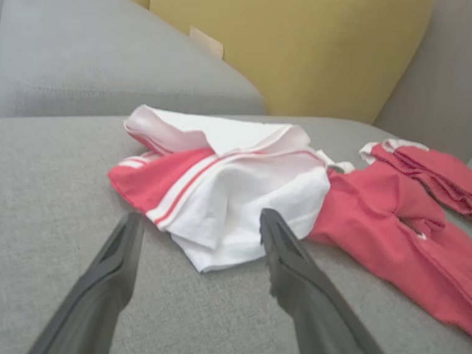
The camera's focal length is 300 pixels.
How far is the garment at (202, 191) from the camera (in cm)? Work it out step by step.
Real span: about 15.3 cm
Edge pixels: (109, 180), (321, 207)
Span in pixels = sqrt((321 - 109)^2 + (207 - 180)^2) = 214 px
Depth = focal length * real span / span in pixels = 300 * 15.3 / 214 = 21.4 cm
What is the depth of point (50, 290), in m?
0.16
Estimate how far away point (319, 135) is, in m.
0.45
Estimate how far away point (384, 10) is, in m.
0.59
